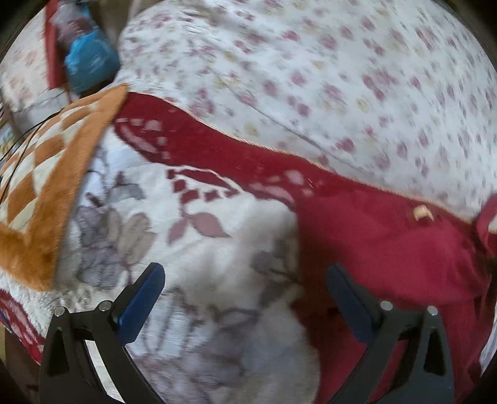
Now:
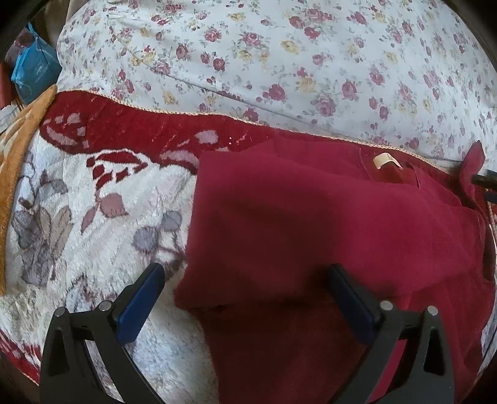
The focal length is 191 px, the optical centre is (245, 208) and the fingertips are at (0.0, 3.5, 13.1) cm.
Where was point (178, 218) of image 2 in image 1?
[286, 247]
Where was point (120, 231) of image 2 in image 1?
[227, 252]
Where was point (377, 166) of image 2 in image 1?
[416, 218]
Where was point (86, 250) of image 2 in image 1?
[180, 263]
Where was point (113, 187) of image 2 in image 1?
[204, 206]
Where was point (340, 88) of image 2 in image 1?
[396, 148]
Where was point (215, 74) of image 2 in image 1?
[298, 118]
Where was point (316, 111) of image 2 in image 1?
[375, 165]
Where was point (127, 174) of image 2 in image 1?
[218, 196]
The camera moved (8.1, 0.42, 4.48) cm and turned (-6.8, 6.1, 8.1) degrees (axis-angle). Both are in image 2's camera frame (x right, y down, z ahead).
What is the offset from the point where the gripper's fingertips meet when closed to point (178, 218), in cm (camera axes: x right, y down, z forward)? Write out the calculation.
In image 1: (286, 247)
Lens distortion: small
Corrected for the turn = (286, 247) rotated by (6.8, -6.1, -8.1) degrees = (268, 219)
Shift in x = 268 - 178 = 90 px
Pixels from centre = 268 - 245 = 23 px
Depth = (focal length · move right - pixels from centre · move ahead) / shift = (191 · 8.1 - 23 · 4.48) / 90 = (1547.1 - 103.04) / 90 = 1444.06 / 90 = 16.0 cm
Right of the camera ≈ -5.9 cm
Down from the camera ≈ 0.9 cm
Offset = (right, down, depth) - fingertips = (-5.9, 0.9, 16.0) - (0.0, 3.5, 13.1) = (-5.9, -2.6, 2.9) cm
Between the fingers? no
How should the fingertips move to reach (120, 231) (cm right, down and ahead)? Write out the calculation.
In image 1: (227, 252)
Lens distortion: too large to triangulate
Depth ≈ 14.8 cm
Right of the camera ≈ -11.6 cm
Down from the camera ≈ 2.2 cm
Offset = (right, down, depth) - fingertips = (-11.6, 2.2, 14.8) - (0.0, 3.5, 13.1) = (-11.6, -1.3, 1.7) cm
Between the fingers? no
